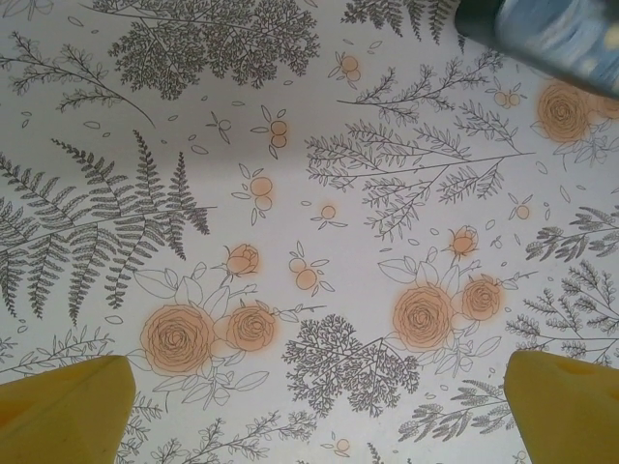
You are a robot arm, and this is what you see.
depth of the box near x=552, y=28 (centimetres): 18.0
Euclidean the box near x=552, y=28–the point at x=436, y=237 (centimetres): 12.3
the point at x=80, y=366 camera distance (centimetres): 8.4
lens-to-point at x=359, y=412 distance (centimetres): 22.7
